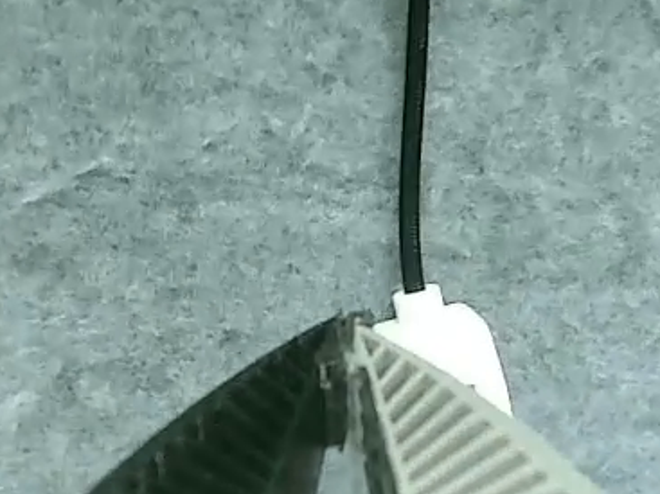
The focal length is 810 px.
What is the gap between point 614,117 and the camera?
197mm

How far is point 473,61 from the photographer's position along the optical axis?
19.3 cm

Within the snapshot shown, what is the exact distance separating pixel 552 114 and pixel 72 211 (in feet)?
0.386

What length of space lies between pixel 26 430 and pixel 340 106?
0.109 m

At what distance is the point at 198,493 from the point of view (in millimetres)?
96

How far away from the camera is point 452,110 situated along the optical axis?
0.639ft

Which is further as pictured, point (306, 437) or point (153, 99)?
point (153, 99)

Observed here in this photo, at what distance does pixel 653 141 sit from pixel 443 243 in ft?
0.193

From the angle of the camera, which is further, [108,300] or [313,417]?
[108,300]

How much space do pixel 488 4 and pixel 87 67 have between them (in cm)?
9.5

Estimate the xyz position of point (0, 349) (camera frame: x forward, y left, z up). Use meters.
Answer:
(0.199, 0.078, -0.024)

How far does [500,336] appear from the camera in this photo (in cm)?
20.6

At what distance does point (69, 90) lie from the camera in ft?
0.621

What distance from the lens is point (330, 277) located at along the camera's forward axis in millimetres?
200

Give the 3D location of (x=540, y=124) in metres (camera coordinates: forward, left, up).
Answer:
(0.197, -0.052, 0.030)

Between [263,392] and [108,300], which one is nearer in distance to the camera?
[263,392]

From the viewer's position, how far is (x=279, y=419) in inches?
4.39
